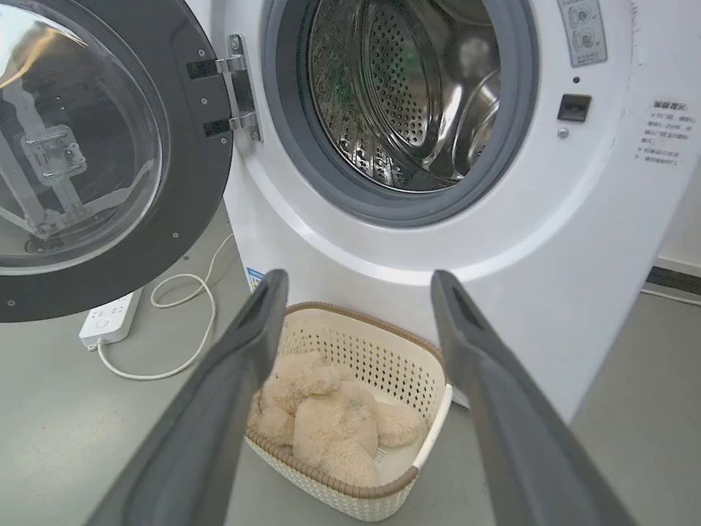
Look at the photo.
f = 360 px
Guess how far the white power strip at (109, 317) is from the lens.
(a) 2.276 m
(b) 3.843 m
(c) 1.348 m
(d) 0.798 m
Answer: d
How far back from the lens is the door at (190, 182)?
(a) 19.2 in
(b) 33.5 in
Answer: a
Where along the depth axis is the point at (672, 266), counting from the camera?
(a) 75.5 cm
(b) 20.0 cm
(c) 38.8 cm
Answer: a
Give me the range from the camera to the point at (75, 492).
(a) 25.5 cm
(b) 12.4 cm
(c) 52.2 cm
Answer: c
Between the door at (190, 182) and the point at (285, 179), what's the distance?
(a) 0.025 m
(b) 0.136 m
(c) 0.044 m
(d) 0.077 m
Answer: b
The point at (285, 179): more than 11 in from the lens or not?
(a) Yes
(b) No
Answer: a
